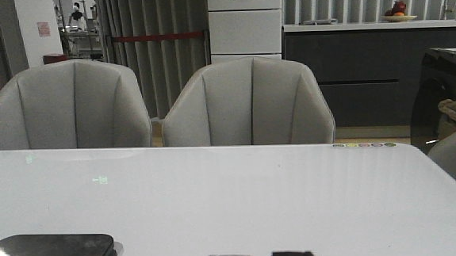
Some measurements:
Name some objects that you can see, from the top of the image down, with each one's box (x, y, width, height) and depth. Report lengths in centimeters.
beige upholstered chair: [163, 57, 172, 90], 118.2 cm
beige upholstered chair: [0, 59, 151, 91], 119.5 cm

